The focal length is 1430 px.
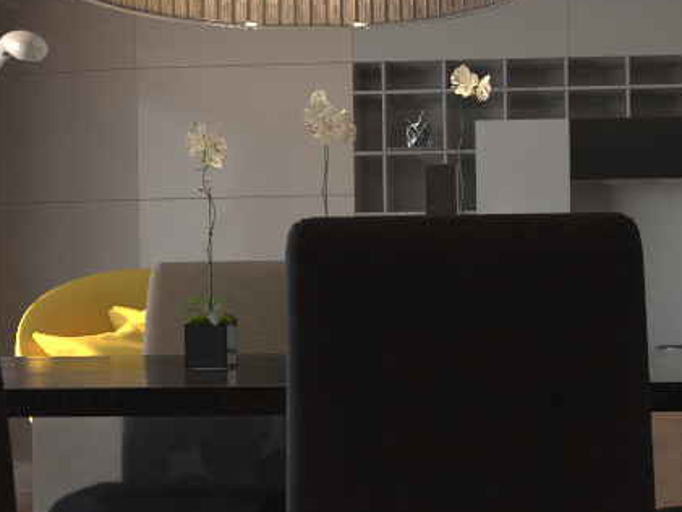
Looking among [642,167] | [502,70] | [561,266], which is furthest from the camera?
[502,70]

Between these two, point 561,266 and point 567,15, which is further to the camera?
point 567,15

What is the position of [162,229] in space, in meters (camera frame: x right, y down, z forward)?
(-0.93, -0.14, 7.69)

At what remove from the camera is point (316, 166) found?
7.57m

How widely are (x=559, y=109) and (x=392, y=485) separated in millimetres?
6410

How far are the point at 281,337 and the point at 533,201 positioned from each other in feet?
13.8

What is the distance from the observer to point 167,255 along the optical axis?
7.68 metres

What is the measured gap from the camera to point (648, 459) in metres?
1.49

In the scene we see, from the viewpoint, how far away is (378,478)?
59.7 inches

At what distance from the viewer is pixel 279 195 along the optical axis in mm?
7596

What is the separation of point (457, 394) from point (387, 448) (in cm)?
9

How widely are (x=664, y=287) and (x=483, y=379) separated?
6.37 metres

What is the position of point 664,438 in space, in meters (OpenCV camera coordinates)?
(0.92, 0.52, 3.97)

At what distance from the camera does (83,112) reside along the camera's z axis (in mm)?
7826

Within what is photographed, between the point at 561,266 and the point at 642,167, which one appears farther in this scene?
the point at 642,167

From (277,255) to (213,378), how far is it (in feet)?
17.9

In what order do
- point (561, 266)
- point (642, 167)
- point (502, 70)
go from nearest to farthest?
point (561, 266)
point (642, 167)
point (502, 70)

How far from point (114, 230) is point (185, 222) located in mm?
393

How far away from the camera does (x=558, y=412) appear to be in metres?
1.48

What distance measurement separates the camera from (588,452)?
1481mm

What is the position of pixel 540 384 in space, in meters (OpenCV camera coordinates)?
(0.21, 0.14, 1.48)

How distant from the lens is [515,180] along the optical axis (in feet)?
24.3
